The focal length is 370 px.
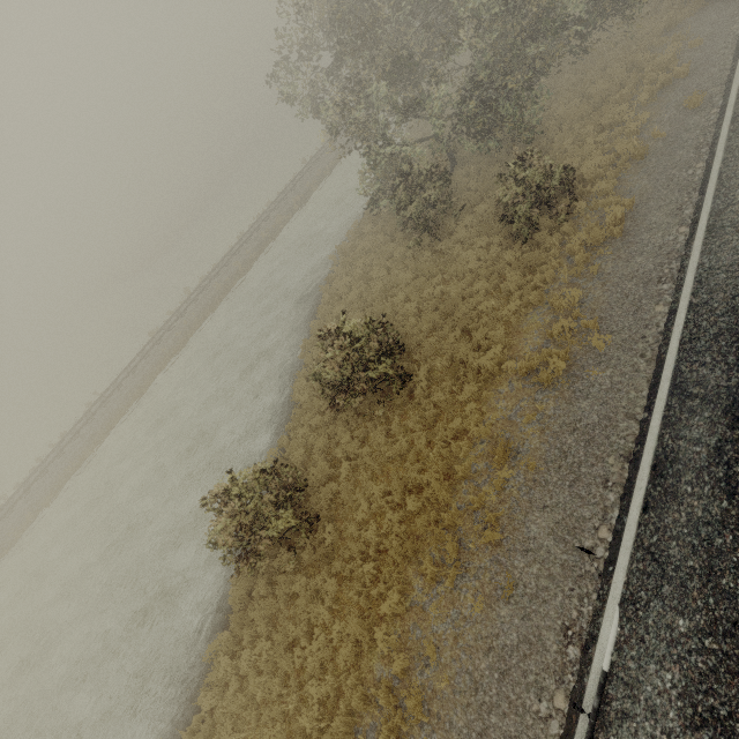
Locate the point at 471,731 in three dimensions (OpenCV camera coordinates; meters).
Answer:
(1.84, 6.51, 6.65)

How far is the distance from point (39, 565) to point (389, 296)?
77.2ft

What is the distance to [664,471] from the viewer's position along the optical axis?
23.8 feet

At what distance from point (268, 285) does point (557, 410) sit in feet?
70.2

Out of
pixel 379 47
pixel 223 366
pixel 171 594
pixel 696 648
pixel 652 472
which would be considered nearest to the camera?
pixel 696 648

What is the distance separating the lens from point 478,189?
1680 centimetres

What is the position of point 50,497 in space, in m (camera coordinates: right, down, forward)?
(-20.21, 8.08, 23.39)

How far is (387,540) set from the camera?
388 inches

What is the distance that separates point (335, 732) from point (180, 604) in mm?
7728

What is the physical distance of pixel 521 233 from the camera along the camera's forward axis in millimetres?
14000

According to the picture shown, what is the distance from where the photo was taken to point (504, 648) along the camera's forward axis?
7.09 metres

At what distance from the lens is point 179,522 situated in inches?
610

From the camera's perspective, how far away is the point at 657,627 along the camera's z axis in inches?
238

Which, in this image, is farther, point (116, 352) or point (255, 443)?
point (116, 352)

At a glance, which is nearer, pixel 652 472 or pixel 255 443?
pixel 652 472

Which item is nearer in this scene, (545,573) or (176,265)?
(545,573)

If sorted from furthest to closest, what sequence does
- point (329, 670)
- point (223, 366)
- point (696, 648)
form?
point (223, 366), point (329, 670), point (696, 648)

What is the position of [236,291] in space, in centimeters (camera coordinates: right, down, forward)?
(-1038, -607, 2877)

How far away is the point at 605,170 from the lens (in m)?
13.4

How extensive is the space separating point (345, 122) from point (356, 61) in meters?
3.24

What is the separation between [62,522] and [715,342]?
3022cm

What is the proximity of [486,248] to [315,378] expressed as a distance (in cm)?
872
